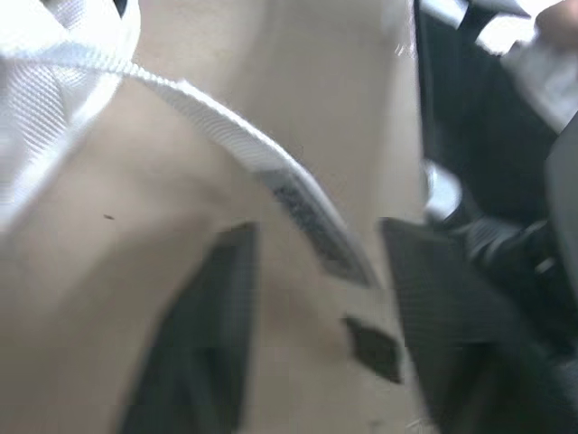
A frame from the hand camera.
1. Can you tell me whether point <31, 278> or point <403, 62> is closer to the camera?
point <31, 278>
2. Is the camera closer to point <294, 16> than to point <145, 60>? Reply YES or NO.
NO
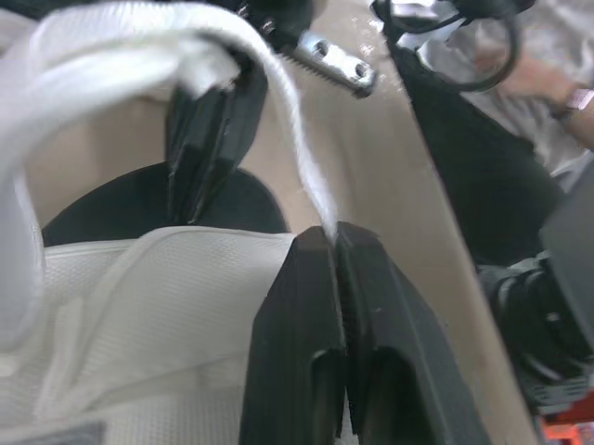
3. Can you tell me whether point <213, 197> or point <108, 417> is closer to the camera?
point <108, 417>
